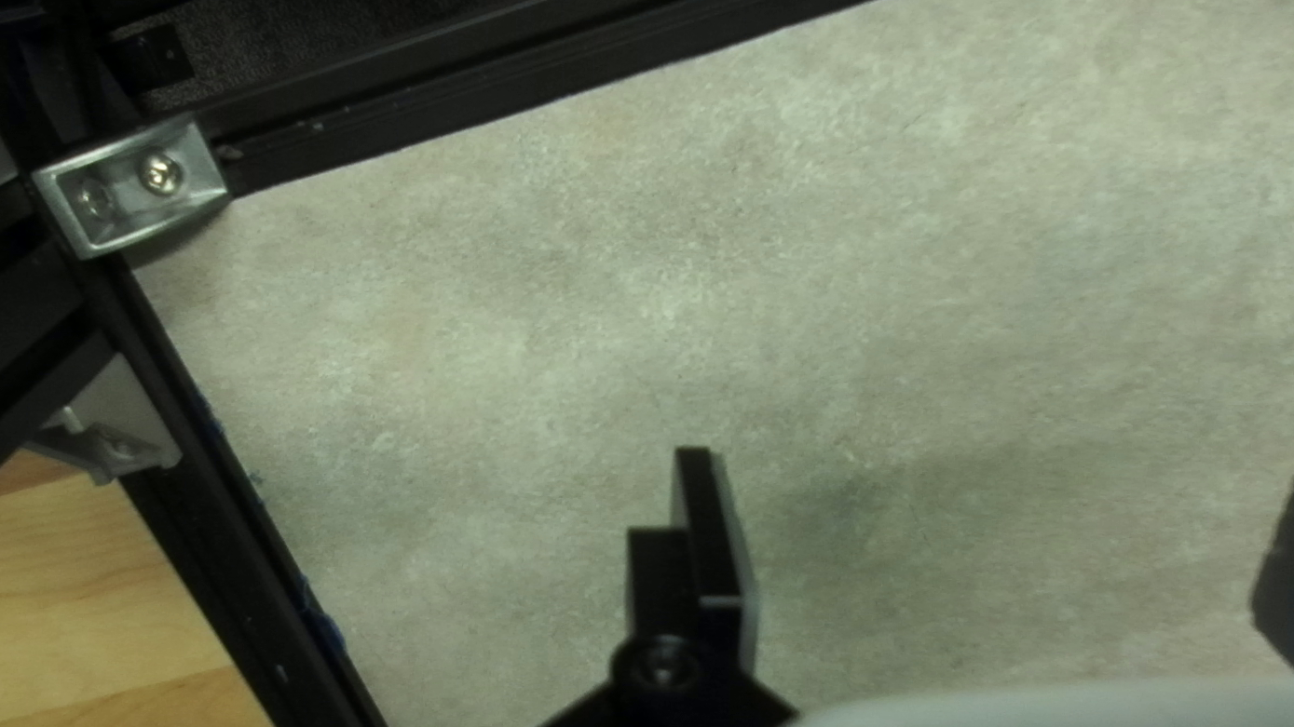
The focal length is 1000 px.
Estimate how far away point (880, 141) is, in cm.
22.0
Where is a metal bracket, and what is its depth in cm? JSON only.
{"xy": [136, 186], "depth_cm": 21.4}
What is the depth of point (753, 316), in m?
0.24
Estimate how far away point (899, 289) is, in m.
0.24
